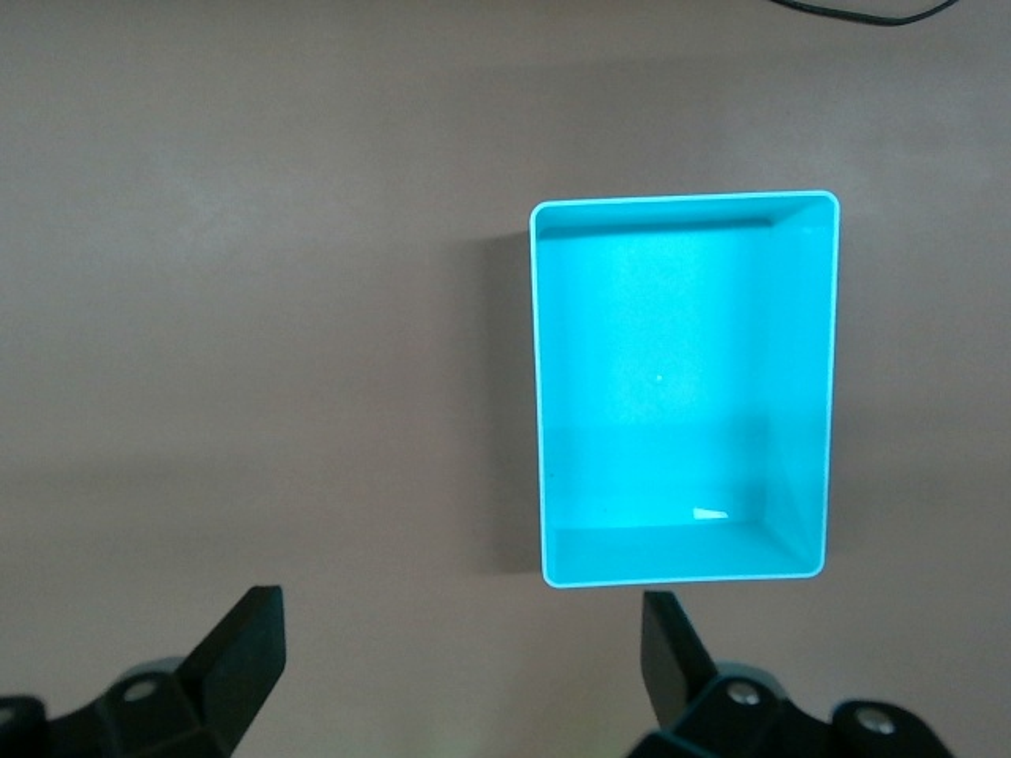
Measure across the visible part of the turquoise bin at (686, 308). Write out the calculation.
True size ≈ 25.2 cm
Edge pixels: (537, 394), (831, 384)
Size in pixels = √((831 - 537)² + (394 - 384)²) = 294 px
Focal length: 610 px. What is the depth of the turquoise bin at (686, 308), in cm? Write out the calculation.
Depth = focal length · true size / size in pixels = 610 · 25.2 / 294 = 52.3 cm
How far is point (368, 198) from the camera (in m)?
0.565
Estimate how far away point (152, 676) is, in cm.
11.2
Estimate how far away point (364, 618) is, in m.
0.622
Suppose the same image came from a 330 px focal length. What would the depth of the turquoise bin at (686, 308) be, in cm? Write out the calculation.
Depth = focal length · true size / size in pixels = 330 · 25.2 / 294 = 28.3 cm
